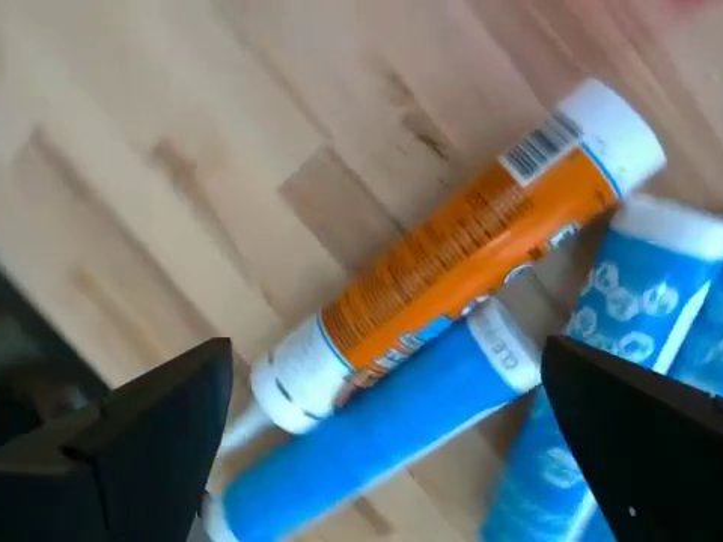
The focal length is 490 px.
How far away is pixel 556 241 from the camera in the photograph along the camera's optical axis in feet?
0.676

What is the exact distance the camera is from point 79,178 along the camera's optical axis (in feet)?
0.924

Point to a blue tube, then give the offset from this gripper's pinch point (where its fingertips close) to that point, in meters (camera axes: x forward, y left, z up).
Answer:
(372,437), offset (0.135, 0.002, -0.065)

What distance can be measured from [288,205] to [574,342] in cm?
19.3

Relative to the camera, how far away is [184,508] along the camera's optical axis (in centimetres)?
8.1

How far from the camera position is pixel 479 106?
0.236 m

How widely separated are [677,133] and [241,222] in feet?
0.728

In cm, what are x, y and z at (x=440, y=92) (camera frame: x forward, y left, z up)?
(23.7, -3.9, 8.7)

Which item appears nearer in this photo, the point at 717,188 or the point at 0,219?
the point at 717,188

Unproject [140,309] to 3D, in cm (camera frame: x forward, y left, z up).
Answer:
(30.0, 13.8, -2.4)

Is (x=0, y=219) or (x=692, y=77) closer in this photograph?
(x=692, y=77)

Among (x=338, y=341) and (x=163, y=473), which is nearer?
(x=163, y=473)

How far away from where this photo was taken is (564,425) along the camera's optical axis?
0.098 m

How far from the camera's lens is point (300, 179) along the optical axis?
260mm

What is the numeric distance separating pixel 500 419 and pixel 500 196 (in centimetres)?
14.2

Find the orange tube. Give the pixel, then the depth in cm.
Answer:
(463,286), 21.3 cm

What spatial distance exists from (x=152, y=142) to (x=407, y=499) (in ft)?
0.868

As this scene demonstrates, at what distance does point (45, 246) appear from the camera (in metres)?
0.298

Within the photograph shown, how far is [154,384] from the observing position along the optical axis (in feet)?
0.255
